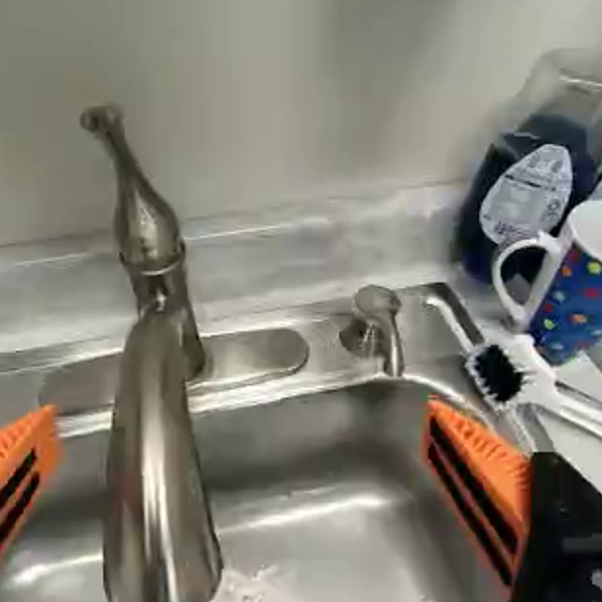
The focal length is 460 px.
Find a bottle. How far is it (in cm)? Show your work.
Location: (544, 160)
Edges: (493, 141), (593, 190)
Size in the image = √((593 − 493)² + (190 − 141)²) = 111 px
True size ≈ 9.0 cm
Depth = focal length × true size ÷ size in the image = 460 × 9.0 ÷ 111 = 37.3 cm
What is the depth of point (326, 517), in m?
0.55
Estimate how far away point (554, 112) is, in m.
0.36
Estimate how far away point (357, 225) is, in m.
0.47
